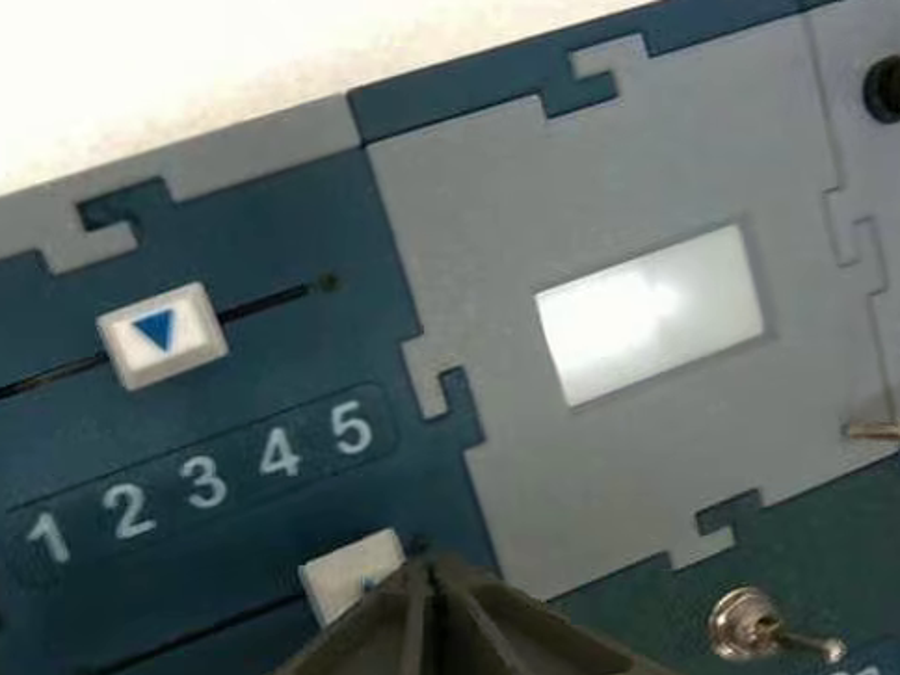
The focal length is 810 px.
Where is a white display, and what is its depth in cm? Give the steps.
Location: (651, 313)
Opposite edges: (633, 259), (673, 368)
Size in the image = √((673 − 633)² + (368 − 259)²) = 116 px
True size ≈ 2.4 cm
Depth = focal length × true size ÷ size in the image = 810 × 2.4 ÷ 116 = 16.8 cm
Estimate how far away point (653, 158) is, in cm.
16.4
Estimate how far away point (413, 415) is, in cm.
16.0
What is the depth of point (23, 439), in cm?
14.6
